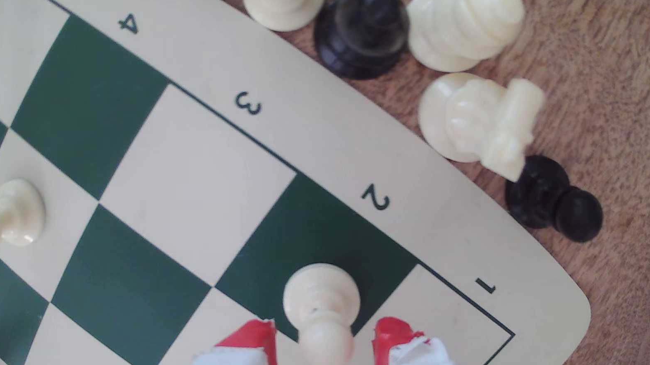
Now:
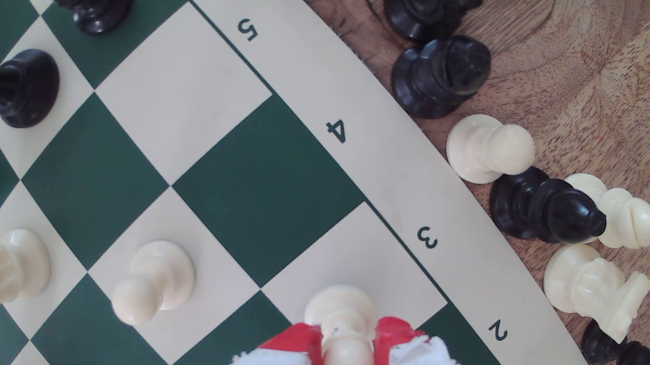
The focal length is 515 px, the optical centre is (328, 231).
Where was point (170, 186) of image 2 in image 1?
[12, 127]
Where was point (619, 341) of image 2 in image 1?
[512, 177]
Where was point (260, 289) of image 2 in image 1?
[99, 202]
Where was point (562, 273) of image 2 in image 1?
[434, 110]
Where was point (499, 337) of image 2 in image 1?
[379, 206]
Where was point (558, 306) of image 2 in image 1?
[447, 153]
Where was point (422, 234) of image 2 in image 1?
[244, 101]
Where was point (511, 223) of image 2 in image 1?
[347, 58]
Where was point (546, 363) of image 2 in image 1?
[458, 233]
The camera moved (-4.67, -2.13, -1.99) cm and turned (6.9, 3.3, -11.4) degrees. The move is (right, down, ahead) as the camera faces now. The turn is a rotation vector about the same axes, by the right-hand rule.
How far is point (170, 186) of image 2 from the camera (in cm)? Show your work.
Same point in image 1: (12, 127)
Lens distortion: too large to triangulate
Estimated depth ~ 13.3 cm
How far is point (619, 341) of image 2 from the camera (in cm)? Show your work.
Same point in image 1: (512, 177)
Lens distortion: too large to triangulate
Estimated depth ~ 10.8 cm
